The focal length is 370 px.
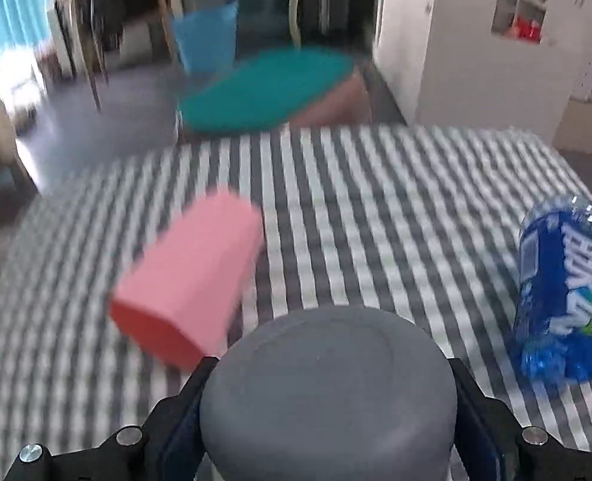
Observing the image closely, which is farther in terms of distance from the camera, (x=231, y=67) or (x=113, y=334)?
(x=231, y=67)

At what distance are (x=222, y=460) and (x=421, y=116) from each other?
1.279 meters

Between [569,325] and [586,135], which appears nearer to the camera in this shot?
[569,325]

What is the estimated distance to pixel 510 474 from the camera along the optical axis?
55 millimetres

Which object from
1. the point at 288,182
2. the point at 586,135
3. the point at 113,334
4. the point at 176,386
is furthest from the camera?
the point at 586,135

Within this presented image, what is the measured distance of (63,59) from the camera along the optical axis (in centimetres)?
199.2

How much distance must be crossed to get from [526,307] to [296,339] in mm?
144

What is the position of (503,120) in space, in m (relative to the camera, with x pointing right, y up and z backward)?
(0.752, 0.463, -1.144)

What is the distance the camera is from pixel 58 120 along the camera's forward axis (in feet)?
5.527

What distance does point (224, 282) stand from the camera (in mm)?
193

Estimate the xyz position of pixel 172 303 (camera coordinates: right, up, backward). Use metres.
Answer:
(-0.058, -0.029, -0.163)

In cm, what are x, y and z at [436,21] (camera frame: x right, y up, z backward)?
(39.8, 67.0, -89.7)

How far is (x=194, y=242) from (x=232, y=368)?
0.374 ft

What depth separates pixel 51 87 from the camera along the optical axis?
210.9 cm

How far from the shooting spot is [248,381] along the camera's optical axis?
86 mm

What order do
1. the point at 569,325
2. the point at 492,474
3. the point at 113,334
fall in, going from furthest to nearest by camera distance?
the point at 113,334, the point at 569,325, the point at 492,474

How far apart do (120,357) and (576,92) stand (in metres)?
1.603

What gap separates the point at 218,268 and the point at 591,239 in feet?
0.716

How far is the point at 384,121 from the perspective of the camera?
1.377 m

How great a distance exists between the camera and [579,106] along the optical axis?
3.513 ft

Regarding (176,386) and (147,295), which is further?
(176,386)

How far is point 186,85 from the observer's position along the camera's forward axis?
1.704m

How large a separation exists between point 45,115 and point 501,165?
2.402 meters
